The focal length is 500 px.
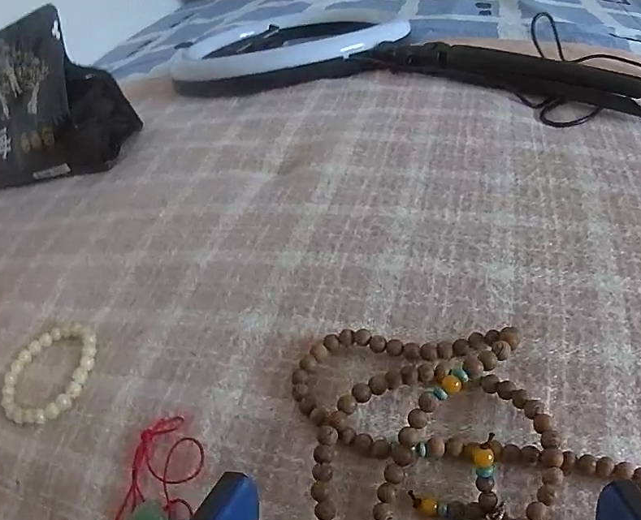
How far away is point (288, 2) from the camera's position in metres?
0.786

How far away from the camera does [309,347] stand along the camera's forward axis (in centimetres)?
19.9

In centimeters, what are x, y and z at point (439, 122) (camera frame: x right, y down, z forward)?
(7.6, -9.4, 32.4)

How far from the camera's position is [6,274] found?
0.996ft

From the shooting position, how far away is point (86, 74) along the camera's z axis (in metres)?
0.351

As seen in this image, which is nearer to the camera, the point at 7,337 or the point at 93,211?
the point at 7,337

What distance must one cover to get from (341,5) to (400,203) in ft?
1.972

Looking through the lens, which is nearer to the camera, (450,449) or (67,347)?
(450,449)

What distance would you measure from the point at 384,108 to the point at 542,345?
233 millimetres

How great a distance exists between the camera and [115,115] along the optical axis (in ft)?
1.288

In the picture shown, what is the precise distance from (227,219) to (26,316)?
135 millimetres

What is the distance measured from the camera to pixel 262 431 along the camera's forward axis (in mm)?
174

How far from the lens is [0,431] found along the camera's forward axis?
0.201 metres

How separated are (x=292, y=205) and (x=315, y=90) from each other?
168 millimetres

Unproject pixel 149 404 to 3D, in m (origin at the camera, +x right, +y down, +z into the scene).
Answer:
(-0.073, 0.056, 0.194)

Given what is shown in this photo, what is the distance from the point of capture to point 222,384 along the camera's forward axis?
19.4 centimetres

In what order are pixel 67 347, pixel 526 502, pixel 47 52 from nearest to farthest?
pixel 526 502 < pixel 67 347 < pixel 47 52

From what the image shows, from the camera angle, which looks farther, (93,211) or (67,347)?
(93,211)

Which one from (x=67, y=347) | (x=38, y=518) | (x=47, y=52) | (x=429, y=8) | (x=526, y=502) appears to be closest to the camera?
(x=526, y=502)

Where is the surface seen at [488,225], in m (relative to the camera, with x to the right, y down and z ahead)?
(0.081, -0.018, 0.234)

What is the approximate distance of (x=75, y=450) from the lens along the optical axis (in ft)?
0.606

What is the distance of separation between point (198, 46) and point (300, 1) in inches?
12.70

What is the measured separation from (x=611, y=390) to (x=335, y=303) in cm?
11.8
